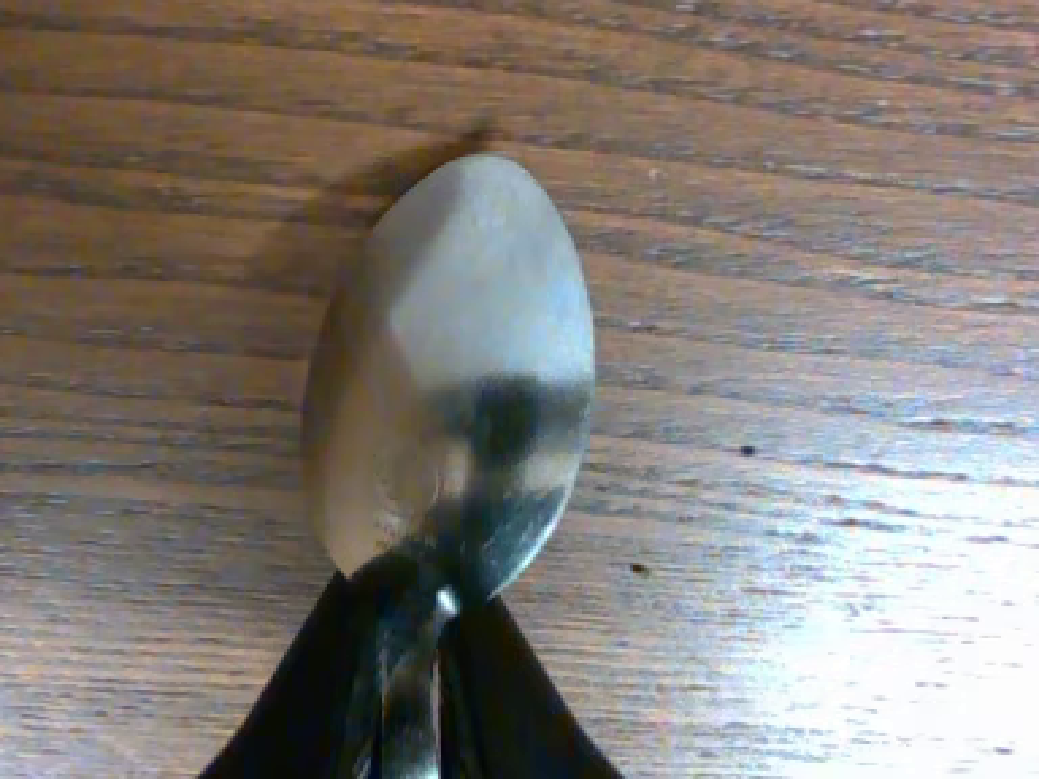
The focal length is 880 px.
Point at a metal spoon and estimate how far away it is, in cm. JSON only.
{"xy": [455, 369], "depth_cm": 8.1}
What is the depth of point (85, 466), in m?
0.093
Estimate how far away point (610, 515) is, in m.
0.095
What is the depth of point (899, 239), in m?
0.087
